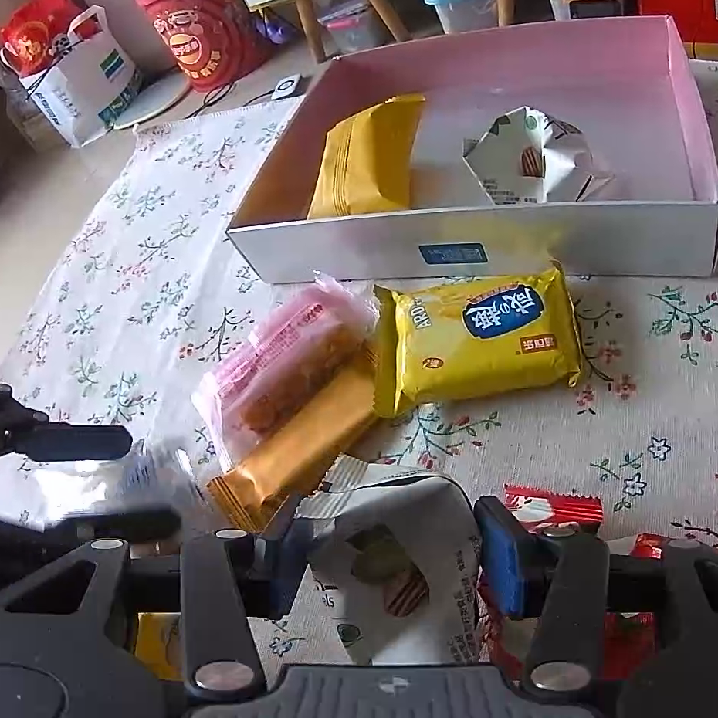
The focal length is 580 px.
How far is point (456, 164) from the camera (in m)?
0.34
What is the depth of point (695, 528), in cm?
18.4
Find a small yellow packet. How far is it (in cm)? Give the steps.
Pixel: (507, 332)
Endpoints: (376, 353), (576, 326)
Size in pixels = √((576 - 376)² + (353 - 326)²) = 202 px
Real size ≈ 8.6 cm
Distance from the camera = focal length · real size / size in pixels = 580 · 8.6 / 202 = 24.7 cm
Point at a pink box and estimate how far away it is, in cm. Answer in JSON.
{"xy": [618, 78], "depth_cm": 33.6}
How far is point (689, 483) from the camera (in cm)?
19.4
